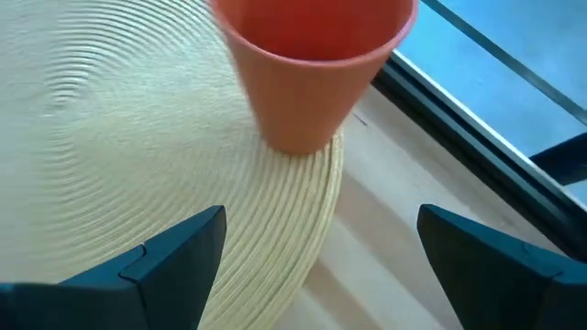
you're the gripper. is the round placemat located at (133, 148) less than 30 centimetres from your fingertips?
Yes
